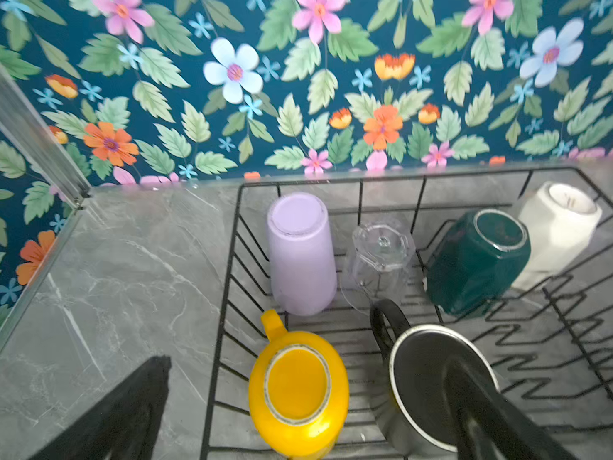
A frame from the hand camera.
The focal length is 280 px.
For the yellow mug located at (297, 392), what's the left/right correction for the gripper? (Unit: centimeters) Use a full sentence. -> The left/right displacement of the yellow mug located at (297, 392) relative to the tool tip is 0.4 cm left.
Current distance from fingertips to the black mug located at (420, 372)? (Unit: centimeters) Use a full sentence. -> The gap from the gripper tips to the black mug located at (420, 372) is around 16.2 cm.
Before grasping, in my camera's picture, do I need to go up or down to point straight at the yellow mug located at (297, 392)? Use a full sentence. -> Aiming the end effector at the yellow mug located at (297, 392) requires, in the camera image, a move down.
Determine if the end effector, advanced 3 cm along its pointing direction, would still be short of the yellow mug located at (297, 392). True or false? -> true
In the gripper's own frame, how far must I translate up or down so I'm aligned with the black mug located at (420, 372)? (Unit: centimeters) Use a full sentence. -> The TCP, moving up or down in the gripper frame to center on the black mug located at (420, 372), needs to go 11.0 cm down.
